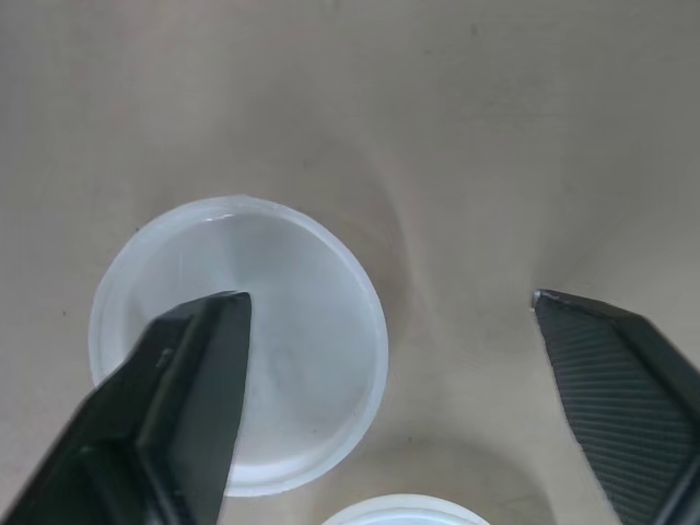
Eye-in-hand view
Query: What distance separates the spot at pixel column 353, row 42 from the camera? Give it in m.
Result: 0.100 m
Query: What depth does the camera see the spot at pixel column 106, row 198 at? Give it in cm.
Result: 10.5 cm
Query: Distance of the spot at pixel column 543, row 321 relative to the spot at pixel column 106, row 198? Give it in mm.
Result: 110 mm
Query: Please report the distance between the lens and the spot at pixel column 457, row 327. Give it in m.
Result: 0.103 m
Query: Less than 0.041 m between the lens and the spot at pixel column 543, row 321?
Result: No
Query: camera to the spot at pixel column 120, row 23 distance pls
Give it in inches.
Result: 4.1 in
